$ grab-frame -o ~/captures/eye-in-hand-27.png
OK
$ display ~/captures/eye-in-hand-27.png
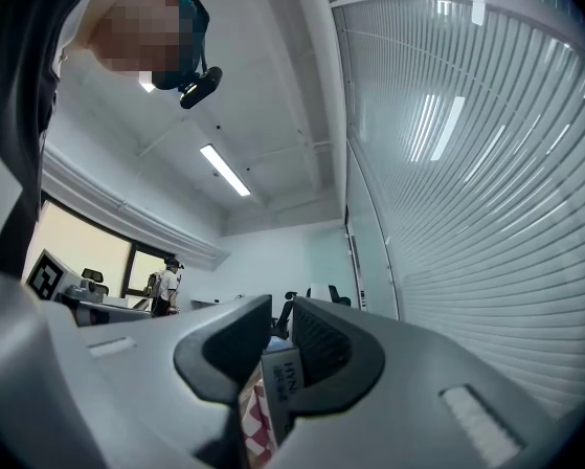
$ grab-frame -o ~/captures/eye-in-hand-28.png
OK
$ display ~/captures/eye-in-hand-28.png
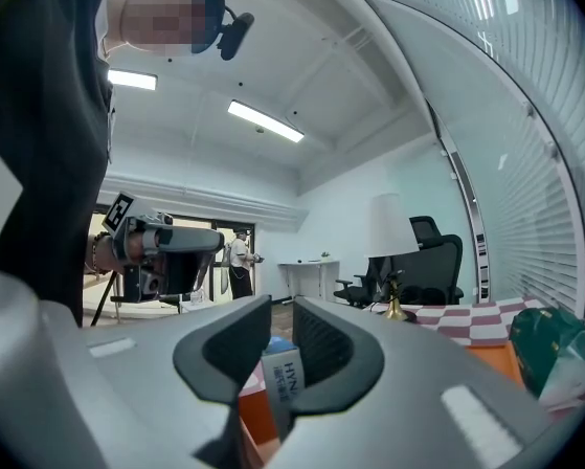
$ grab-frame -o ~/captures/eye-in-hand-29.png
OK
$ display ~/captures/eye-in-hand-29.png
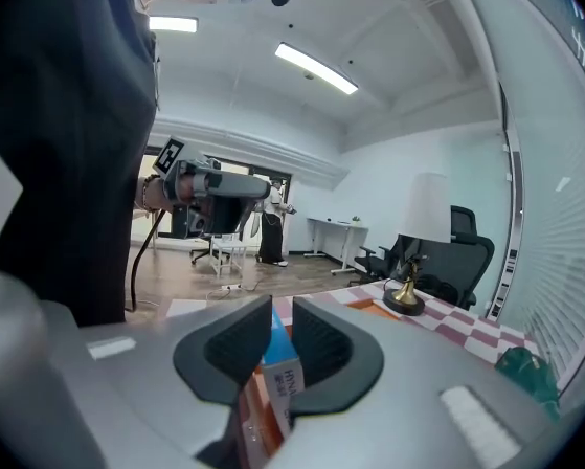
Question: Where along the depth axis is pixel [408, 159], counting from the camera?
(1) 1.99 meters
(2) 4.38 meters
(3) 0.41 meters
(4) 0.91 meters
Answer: (1) 1.99 meters

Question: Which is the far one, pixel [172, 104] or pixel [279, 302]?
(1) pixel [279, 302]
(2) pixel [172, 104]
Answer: (2) pixel [172, 104]

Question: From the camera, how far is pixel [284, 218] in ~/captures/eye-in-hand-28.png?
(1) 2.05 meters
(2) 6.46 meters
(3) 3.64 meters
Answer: (3) 3.64 meters

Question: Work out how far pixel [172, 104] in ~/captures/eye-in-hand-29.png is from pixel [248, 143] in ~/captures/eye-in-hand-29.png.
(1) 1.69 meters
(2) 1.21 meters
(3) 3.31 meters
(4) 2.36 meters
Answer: (1) 1.69 meters

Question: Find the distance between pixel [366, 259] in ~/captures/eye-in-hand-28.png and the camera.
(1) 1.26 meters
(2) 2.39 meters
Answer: (2) 2.39 meters

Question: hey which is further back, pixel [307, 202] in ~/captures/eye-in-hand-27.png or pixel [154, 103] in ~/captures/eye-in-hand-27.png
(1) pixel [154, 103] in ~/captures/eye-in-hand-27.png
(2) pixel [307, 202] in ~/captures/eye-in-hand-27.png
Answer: (2) pixel [307, 202] in ~/captures/eye-in-hand-27.png

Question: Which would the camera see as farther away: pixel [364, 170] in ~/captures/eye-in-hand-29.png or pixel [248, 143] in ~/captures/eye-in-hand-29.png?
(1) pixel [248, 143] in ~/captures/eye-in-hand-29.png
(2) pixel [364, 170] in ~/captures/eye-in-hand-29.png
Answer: (2) pixel [364, 170] in ~/captures/eye-in-hand-29.png

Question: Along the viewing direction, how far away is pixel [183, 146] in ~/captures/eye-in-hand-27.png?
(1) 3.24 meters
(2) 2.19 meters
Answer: (2) 2.19 meters

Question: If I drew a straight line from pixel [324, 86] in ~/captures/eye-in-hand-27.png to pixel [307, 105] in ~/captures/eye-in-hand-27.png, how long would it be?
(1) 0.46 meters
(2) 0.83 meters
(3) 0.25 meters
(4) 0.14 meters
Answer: (1) 0.46 meters

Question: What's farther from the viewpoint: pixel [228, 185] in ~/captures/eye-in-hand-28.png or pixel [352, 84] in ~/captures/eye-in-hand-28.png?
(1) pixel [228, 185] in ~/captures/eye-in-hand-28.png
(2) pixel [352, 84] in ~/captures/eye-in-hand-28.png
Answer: (1) pixel [228, 185] in ~/captures/eye-in-hand-28.png

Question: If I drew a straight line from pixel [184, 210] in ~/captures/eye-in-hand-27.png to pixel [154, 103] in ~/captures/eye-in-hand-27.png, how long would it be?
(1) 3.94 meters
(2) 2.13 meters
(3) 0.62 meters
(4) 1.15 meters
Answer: (2) 2.13 meters

